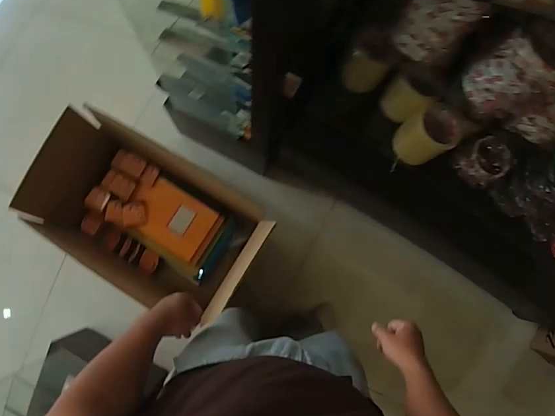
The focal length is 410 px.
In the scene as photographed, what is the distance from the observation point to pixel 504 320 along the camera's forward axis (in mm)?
1378

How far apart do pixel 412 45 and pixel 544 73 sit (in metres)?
0.221

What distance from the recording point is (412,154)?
83.1 cm

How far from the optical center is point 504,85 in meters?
0.518

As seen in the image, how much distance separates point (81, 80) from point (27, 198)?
653 mm

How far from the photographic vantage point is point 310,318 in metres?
1.294

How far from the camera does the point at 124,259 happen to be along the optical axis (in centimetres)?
131.2

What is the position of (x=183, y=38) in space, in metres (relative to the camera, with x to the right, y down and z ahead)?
(-0.201, -0.388, 0.836)

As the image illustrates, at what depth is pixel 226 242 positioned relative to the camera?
1382mm

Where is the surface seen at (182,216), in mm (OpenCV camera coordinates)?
(-300, 24, 1269)

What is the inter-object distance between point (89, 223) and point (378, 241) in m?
1.019

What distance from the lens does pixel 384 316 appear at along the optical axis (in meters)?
1.397

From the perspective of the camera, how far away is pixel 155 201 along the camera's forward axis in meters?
1.267

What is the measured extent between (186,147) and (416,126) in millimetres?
841

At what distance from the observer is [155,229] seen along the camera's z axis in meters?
1.262

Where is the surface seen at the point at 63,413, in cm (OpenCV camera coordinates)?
(-19.6, 18.0, 29.6)
